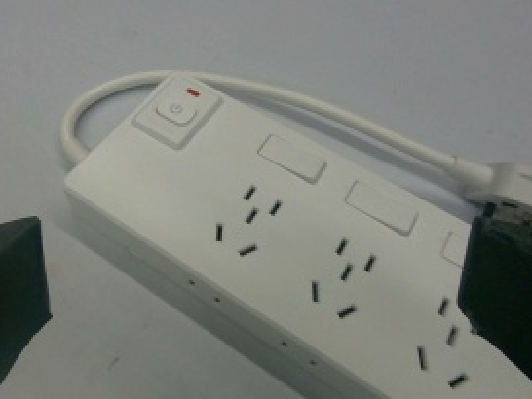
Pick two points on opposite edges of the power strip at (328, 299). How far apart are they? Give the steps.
Physical size ≈ 8.9 cm
Edge pixels: (282, 359), (410, 195)
Size in the image = √((410 - 282)² + (359 - 195)²) = 208 px
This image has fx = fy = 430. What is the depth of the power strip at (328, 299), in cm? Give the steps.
Distance = focal length × physical size / size in the image = 430 × 8.9 / 208 = 18.4 cm
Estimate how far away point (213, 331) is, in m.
0.18
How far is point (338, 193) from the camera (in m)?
0.18
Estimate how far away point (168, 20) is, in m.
0.27
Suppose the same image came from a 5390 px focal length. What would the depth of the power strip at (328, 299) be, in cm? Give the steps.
Distance = focal length × physical size / size in the image = 5390 × 8.9 / 208 = 230.6 cm
